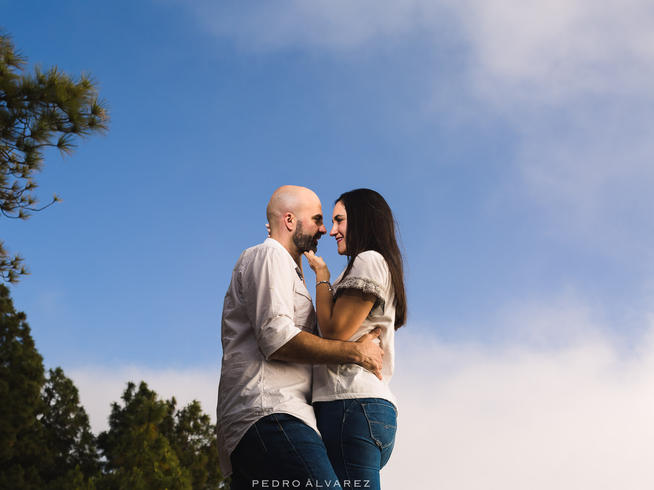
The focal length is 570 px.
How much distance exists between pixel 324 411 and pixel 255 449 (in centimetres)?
35

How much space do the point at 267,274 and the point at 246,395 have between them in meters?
0.55

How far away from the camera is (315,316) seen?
3003mm

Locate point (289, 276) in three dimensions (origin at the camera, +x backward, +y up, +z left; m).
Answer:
(-2.70, -0.15, 0.18)

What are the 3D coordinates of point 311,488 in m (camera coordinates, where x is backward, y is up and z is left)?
(-2.25, -0.96, 0.06)

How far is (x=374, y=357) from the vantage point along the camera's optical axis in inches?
106

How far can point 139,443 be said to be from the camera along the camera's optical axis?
418 inches

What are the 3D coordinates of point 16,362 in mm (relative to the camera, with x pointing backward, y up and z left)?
(-15892, -3319, 8740)

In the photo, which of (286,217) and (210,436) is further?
(210,436)

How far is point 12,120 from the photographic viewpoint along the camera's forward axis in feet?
22.6

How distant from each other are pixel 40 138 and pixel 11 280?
5.86ft

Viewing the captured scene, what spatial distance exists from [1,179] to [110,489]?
5869 mm

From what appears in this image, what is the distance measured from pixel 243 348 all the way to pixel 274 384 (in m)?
0.25

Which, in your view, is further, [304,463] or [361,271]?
[361,271]

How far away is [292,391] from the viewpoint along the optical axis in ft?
8.36

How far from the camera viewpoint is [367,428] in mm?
2498

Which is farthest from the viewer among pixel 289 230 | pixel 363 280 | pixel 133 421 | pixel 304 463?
pixel 133 421

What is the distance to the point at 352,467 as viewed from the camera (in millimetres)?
2430

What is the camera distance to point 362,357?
263 centimetres

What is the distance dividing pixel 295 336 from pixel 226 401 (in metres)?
0.45

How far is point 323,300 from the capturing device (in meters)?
2.89

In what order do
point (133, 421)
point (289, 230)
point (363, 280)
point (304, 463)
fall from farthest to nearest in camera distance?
point (133, 421) → point (289, 230) → point (363, 280) → point (304, 463)

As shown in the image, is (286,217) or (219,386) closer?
(219,386)
